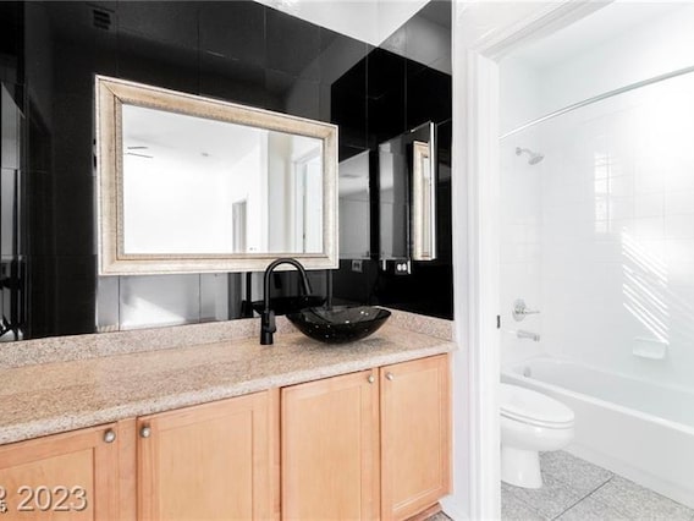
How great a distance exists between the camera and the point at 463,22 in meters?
1.58

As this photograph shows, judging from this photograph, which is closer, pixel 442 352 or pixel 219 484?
pixel 219 484

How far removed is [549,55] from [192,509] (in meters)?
3.48

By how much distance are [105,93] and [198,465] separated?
4.73 feet

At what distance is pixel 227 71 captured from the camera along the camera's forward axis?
160 centimetres

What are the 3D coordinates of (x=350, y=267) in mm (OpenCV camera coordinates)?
(11, 41, 2015)

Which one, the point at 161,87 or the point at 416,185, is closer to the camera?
the point at 161,87

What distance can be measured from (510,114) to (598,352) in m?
1.92

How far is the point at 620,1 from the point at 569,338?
7.40ft

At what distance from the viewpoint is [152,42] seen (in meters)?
1.42

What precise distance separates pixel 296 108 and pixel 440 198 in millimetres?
919

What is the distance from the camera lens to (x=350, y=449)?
4.25 feet

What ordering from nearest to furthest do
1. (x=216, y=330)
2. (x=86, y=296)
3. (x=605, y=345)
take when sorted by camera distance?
1. (x=86, y=296)
2. (x=216, y=330)
3. (x=605, y=345)

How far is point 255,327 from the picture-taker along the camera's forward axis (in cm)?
166

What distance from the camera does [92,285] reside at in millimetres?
1290

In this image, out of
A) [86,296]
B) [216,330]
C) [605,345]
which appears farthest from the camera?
[605,345]

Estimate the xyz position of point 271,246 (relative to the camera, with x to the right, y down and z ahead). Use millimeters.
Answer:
(-399, -73, 1732)

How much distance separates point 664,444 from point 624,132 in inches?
78.6

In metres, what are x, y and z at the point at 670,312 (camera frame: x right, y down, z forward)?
(2.07, 0.33, 2.26)

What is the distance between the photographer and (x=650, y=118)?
7.77 feet

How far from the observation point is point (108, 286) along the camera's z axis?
4.34ft

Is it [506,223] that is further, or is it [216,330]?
[506,223]

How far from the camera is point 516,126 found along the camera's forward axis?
2722 millimetres
